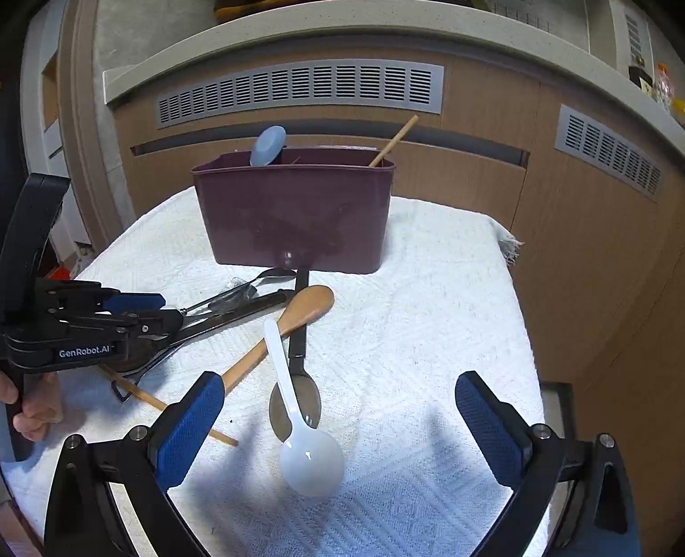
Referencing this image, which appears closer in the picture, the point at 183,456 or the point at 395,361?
the point at 183,456

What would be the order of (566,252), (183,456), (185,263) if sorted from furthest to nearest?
1. (566,252)
2. (185,263)
3. (183,456)

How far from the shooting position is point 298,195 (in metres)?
0.222

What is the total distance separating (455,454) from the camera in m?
0.128

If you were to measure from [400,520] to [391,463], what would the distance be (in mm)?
36

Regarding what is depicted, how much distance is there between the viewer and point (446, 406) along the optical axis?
0.155 meters

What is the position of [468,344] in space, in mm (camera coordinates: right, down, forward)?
(99, 51, 196)

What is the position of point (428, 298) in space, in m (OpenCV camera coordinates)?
(0.077, 0.017, 0.239)

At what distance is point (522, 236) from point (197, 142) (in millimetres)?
663

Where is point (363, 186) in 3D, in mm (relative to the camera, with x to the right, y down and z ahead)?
(17, -73, 210)

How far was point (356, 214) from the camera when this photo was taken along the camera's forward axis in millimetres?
227

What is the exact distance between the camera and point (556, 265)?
0.406 metres

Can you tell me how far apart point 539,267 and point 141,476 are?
0.574m

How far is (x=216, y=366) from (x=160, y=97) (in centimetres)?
61.4

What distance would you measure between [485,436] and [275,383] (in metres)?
0.135

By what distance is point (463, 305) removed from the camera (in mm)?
230

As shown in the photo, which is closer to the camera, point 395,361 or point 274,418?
point 274,418

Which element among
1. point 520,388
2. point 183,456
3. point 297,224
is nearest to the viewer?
point 183,456

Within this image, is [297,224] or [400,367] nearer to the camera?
[400,367]

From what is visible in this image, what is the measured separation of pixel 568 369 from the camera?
1.766 ft

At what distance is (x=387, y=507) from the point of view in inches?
4.18

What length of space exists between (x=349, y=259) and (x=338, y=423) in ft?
0.491

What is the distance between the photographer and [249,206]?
0.766 feet
